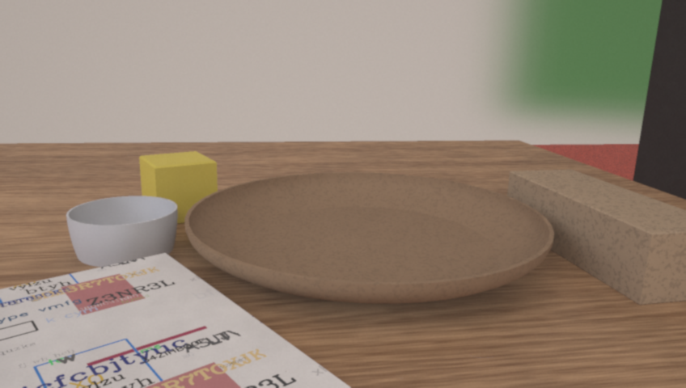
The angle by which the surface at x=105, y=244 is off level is 84 deg.
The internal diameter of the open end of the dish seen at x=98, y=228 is 60 mm.
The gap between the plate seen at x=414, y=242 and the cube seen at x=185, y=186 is 9 mm.
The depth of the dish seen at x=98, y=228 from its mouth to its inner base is 24 mm.
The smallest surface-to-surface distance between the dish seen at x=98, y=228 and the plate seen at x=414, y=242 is 7 mm.
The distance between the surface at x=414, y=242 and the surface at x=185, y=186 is 164 mm.
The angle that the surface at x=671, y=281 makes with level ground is 90 deg.
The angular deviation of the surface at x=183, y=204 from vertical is 0 deg.
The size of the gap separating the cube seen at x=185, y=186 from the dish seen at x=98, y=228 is 13 mm.
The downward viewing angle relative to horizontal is 15 deg.
